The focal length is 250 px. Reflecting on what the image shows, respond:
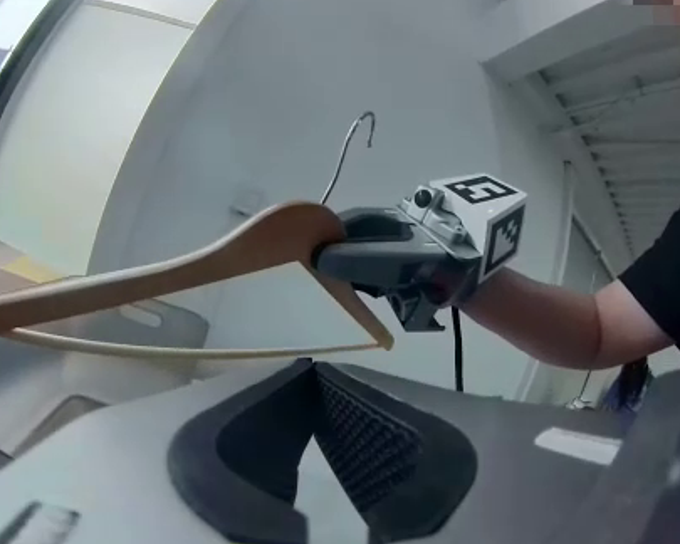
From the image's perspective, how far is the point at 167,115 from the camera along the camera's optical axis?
0.536 m

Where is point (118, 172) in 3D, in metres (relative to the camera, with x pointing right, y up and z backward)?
(-0.605, 0.261, -0.507)

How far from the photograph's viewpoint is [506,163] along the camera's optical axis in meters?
1.125

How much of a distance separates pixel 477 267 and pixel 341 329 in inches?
26.60

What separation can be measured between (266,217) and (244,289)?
0.597 metres

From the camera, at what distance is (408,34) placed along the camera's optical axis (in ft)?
2.658

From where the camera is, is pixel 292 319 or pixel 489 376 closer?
pixel 292 319

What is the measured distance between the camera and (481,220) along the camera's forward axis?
0.653 feet

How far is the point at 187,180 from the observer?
0.599 meters

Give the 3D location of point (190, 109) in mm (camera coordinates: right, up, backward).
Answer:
(-426, 463, -563)

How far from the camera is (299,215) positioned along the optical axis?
17.7 cm

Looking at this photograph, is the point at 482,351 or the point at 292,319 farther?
the point at 482,351

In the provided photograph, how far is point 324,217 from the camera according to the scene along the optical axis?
0.178 m

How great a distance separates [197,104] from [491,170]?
49.21 inches

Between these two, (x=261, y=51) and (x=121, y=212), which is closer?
(x=121, y=212)

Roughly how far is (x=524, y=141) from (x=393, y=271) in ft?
5.335

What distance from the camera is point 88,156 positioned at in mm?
638
